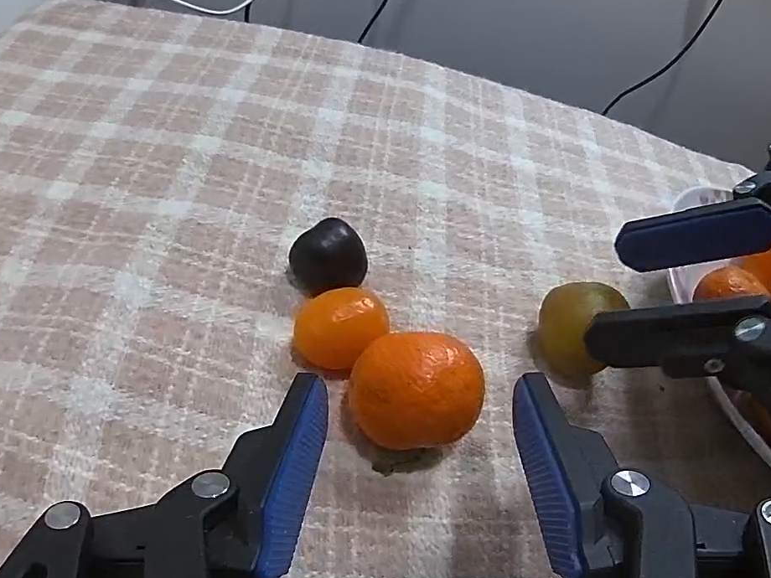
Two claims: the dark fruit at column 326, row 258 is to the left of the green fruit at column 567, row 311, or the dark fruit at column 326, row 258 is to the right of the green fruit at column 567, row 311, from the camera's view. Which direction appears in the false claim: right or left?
right
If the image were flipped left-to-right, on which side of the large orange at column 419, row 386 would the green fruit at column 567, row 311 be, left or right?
left
